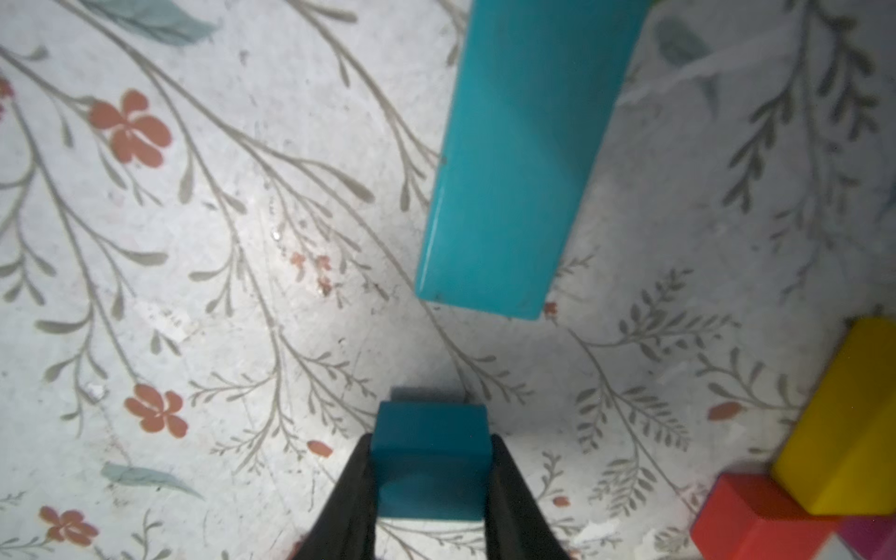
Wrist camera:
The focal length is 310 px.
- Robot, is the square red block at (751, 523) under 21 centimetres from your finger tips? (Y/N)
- Y.
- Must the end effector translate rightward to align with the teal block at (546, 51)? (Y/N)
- Y.
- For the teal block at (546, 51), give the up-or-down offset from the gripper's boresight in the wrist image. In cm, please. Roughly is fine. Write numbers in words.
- Ten centimetres up.
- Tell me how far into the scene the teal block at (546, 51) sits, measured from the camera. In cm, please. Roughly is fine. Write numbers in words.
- Five centimetres.
